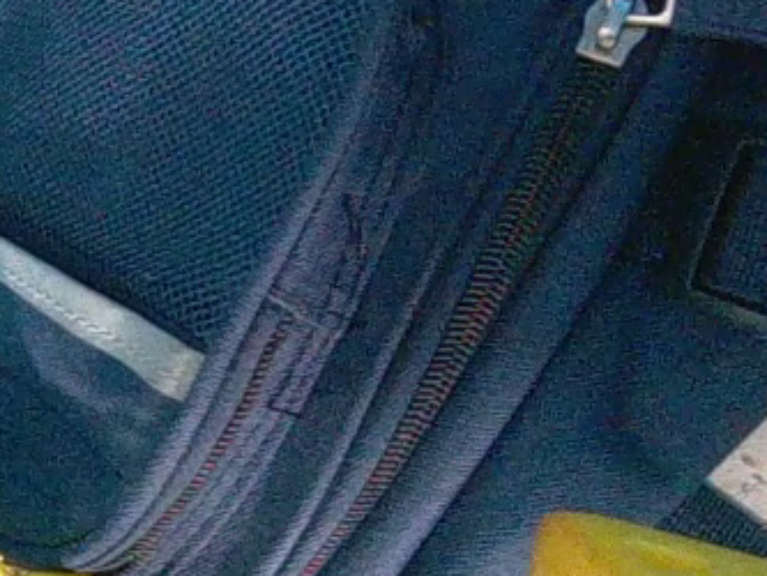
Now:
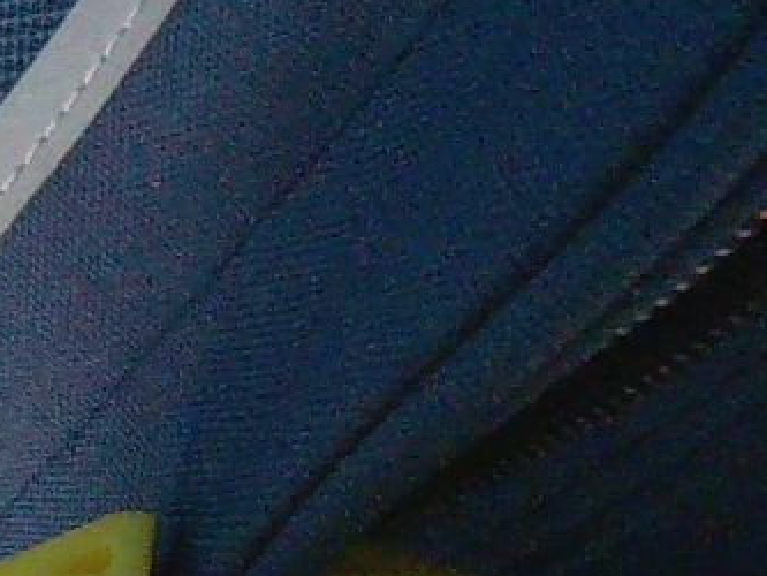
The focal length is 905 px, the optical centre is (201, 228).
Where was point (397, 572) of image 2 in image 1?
on the gripper
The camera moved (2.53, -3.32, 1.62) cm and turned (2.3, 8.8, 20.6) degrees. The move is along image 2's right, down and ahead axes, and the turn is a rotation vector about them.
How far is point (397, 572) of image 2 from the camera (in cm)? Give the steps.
Same point in image 1: it moves with the camera, so can't triangulate
Depth by eye ≈ 7.5 cm
